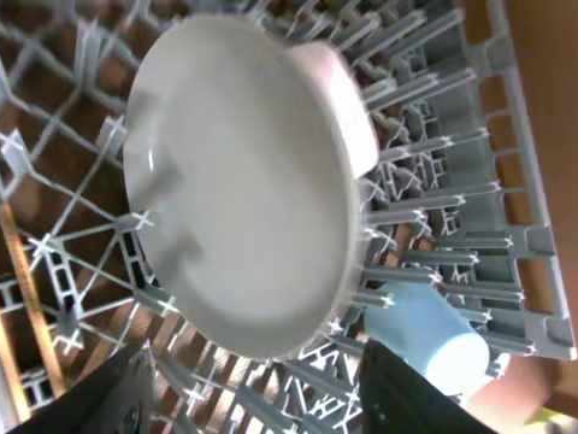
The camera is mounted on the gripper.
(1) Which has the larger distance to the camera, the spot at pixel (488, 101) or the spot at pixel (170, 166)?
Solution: the spot at pixel (488, 101)
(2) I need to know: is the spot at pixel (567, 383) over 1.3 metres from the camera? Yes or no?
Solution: no
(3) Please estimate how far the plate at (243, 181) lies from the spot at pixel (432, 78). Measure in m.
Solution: 0.279 metres
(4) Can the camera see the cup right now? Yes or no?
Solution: yes
